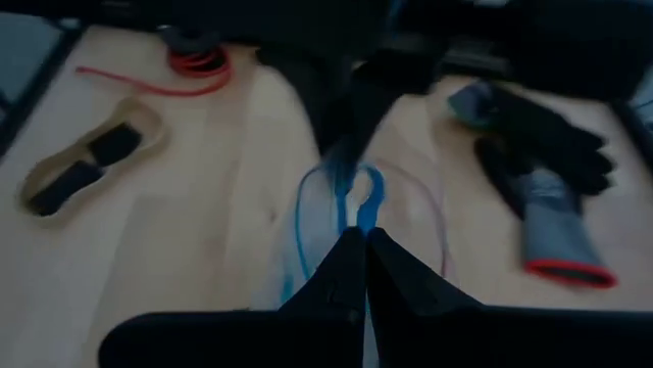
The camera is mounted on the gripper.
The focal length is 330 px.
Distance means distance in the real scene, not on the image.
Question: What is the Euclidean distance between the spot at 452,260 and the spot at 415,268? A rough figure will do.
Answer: 0.27 meters

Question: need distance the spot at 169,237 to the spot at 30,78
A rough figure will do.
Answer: 0.24 meters

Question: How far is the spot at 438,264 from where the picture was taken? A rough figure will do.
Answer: 0.31 meters

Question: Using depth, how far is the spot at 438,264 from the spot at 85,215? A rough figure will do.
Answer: 0.31 meters

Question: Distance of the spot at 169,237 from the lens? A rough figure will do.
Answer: 0.28 meters

